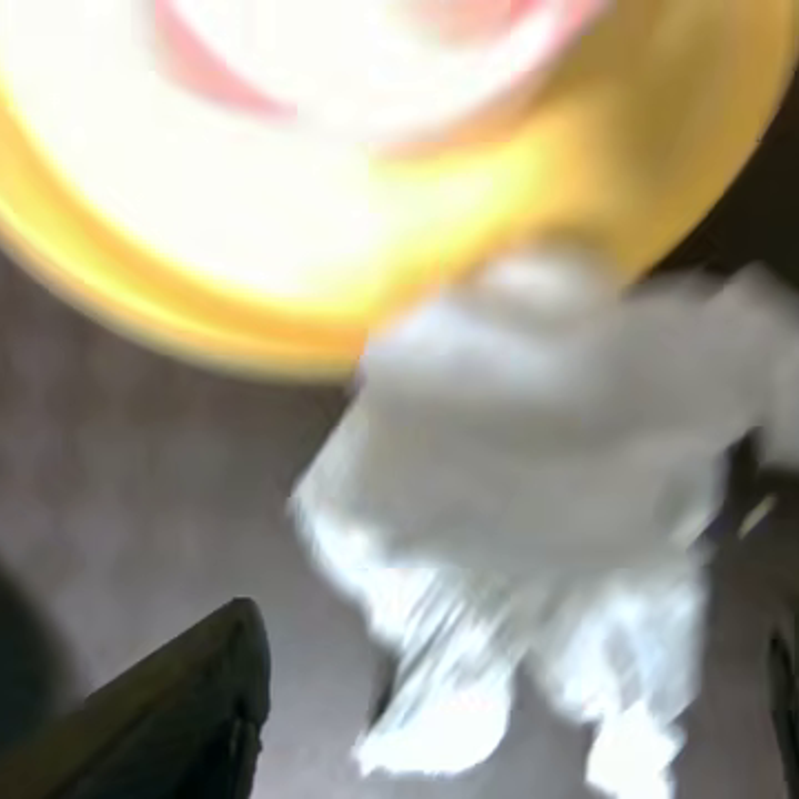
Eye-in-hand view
Relative to the end effector, the yellow plate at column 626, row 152 falls on the right.
The yellow plate lies ahead of the gripper tips, along the gripper axis, by 3.5 inches.
